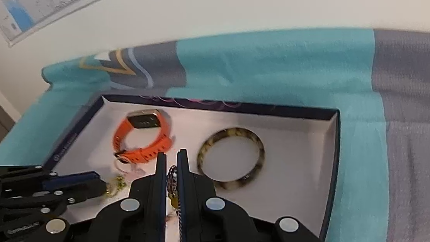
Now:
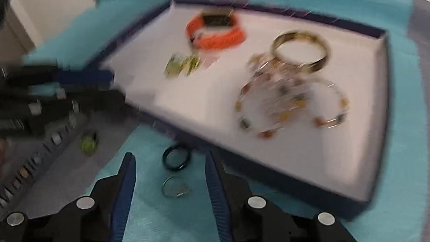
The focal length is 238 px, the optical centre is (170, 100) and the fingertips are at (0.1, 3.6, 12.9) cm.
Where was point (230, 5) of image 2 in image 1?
[156, 101]
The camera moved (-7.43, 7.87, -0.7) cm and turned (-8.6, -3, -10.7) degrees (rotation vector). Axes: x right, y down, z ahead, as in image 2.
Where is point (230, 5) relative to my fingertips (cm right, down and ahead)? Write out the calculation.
In image 1: (156, 101)
Lens distortion: too large to triangulate
Estimated depth ~ 27.5 cm
Right of the camera ~ 7.6 cm
Down from the camera ~ -11.9 cm
Offset = (right, down, depth) - fingertips = (7.6, -11.9, 27.5) - (0.1, 3.6, 12.9) = (7.5, -15.5, 14.6) cm
If I closed now, would that point be between the fingertips? no
